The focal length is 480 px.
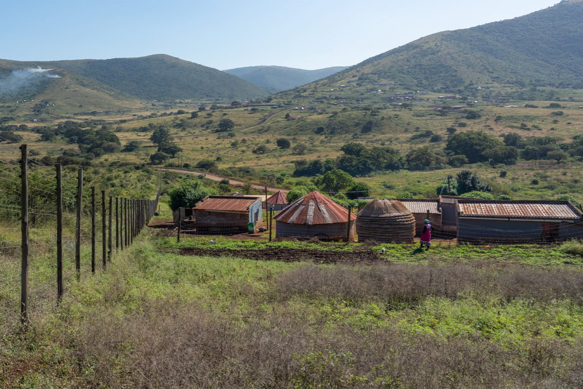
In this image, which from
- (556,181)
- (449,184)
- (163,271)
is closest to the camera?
(163,271)

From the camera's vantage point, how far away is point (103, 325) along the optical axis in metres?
7.31

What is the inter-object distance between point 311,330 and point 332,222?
52.3 ft

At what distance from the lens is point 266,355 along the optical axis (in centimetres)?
651

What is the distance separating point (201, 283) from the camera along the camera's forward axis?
11.8 meters

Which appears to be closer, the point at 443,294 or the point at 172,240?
the point at 443,294

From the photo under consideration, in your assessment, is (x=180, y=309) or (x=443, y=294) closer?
(x=180, y=309)

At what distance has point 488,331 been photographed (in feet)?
27.2

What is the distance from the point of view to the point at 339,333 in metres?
7.76

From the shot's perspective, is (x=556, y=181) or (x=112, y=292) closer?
(x=112, y=292)

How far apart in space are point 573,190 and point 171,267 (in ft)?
157

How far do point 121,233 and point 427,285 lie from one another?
9.94 m

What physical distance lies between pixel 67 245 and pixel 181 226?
13.6 meters

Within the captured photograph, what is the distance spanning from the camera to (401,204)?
23422 millimetres

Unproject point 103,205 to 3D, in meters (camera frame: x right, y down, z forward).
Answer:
(-4.89, 0.30, 12.39)

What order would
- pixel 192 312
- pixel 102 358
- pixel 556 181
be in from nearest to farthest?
pixel 102 358
pixel 192 312
pixel 556 181

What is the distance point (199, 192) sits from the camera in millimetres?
31984

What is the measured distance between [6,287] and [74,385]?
355 centimetres

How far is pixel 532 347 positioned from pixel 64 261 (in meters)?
10.7

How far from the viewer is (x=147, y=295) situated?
945 cm

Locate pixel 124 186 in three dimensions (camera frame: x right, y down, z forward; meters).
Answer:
(-15.19, -0.73, 43.28)

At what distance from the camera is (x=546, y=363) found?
22.4 ft

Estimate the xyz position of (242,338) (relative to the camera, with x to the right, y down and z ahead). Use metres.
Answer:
(-0.71, 2.10, 6.97)
